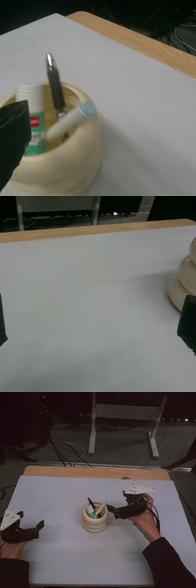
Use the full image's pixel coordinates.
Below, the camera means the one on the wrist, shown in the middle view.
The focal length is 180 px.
Of the surface at (161,372) and the surface at (94,278), the camera is farther from the surface at (94,278).
From the lens, the surface at (155,267) is about 35.4cm away.
In this image, the depth of the surface at (65,218) is roughly 211.6cm.
